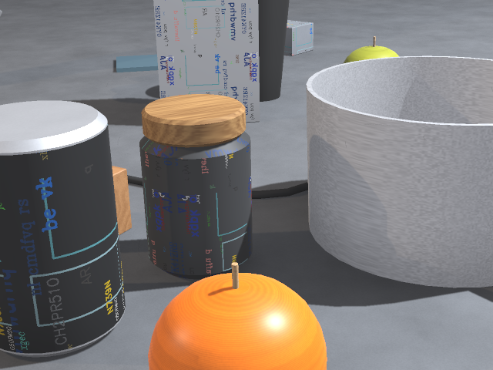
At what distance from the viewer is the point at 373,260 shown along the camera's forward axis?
1.348 ft

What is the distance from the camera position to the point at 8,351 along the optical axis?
34.3cm

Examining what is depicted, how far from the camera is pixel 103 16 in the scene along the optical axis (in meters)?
1.356

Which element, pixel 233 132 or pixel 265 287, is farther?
pixel 233 132

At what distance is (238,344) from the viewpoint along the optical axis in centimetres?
25.4

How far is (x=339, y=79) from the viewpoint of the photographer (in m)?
0.497

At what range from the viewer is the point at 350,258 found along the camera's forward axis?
0.423m

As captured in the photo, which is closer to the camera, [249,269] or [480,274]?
[480,274]

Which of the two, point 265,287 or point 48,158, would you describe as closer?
point 265,287

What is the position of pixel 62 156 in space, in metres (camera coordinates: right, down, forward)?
(-0.080, -0.012, 0.311)

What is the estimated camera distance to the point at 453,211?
0.381 m

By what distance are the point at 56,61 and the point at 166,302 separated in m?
0.676

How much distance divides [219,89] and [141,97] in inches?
5.70

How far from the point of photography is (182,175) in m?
0.383

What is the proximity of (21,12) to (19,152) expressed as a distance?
1223 millimetres

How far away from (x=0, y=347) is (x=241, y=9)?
41.0 cm

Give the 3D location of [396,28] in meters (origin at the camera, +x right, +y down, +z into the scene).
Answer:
(0.246, -0.257, 1.172)
